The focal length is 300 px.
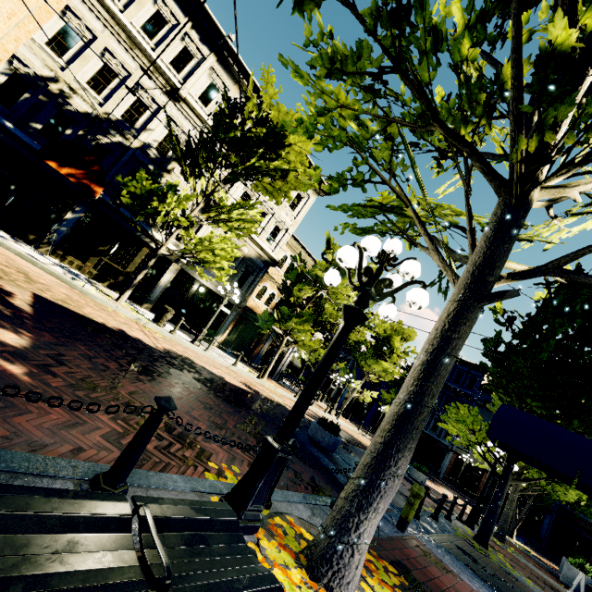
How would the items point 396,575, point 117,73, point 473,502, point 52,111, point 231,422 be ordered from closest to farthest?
point 396,575 → point 231,422 → point 52,111 → point 117,73 → point 473,502

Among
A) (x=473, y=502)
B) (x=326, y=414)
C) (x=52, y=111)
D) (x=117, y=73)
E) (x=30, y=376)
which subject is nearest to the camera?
(x=30, y=376)

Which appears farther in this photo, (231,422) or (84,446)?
(231,422)

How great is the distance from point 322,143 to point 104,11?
596 inches

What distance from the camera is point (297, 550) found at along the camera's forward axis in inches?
126

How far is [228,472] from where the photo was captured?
14.2 feet

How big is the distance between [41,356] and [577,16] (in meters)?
7.60

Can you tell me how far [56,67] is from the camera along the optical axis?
39.9ft

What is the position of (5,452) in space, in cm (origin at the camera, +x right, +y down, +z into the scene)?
(-213, 115, 217)

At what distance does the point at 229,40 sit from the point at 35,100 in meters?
9.66

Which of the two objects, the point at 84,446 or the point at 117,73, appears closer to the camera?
the point at 84,446

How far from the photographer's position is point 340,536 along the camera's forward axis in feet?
9.91

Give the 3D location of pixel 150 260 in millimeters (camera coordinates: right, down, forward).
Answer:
(-6325, -1546, 12852)

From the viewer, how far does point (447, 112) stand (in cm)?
346

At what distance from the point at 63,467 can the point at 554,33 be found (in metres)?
5.11

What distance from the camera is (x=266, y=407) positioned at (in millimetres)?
11141

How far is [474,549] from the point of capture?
878 cm

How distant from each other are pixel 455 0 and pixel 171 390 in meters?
7.49

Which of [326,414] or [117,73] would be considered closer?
[117,73]

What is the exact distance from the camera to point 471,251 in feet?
12.5

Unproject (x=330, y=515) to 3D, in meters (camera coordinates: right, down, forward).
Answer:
(0.38, 2.42, 3.25)

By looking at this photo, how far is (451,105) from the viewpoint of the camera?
3348 mm

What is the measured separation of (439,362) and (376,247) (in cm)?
142
